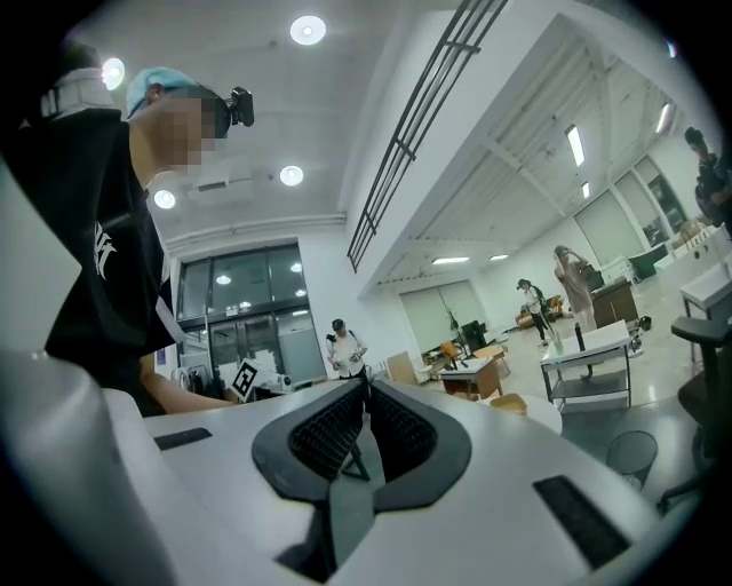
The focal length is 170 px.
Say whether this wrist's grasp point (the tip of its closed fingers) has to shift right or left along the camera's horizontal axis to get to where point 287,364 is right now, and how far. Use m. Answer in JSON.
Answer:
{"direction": "left", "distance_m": 1.939}

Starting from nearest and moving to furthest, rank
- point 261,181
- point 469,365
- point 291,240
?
point 469,365, point 261,181, point 291,240

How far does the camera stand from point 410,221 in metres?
2.07

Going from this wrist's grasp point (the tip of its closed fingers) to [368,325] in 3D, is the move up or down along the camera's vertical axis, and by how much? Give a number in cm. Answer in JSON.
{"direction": "down", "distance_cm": 53.3}

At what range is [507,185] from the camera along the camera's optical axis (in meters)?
2.05

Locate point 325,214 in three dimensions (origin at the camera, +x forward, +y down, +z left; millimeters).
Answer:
(4921, -2722, 1357)

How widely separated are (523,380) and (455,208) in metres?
2.91

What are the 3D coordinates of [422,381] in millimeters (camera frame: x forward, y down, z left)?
(4143, 2026, -1366)

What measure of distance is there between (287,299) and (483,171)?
15.694 feet

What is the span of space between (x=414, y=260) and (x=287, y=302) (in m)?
3.38

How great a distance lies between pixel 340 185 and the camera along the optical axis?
4177 millimetres

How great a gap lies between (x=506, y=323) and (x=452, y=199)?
524.2cm

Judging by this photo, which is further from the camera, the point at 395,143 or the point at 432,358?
the point at 432,358

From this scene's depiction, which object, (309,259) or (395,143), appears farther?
(309,259)

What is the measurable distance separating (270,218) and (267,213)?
19.8 cm

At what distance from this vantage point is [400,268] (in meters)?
4.27

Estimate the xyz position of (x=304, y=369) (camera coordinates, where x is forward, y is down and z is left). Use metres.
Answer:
(3.853, 1.578, 1.540)

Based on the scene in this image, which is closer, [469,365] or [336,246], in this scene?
[469,365]

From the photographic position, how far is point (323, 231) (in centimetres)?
511.6

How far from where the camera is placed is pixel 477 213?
265.8 cm

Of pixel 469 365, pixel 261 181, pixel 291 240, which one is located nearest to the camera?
pixel 469 365

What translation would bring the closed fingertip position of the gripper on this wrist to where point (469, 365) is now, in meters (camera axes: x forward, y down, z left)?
(1.729, 0.693, -1.197)

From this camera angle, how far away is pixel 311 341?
4141 mm

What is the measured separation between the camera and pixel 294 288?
450.7cm

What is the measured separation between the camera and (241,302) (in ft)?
12.98

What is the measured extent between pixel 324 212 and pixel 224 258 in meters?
3.34

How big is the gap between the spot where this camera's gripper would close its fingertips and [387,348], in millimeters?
4380
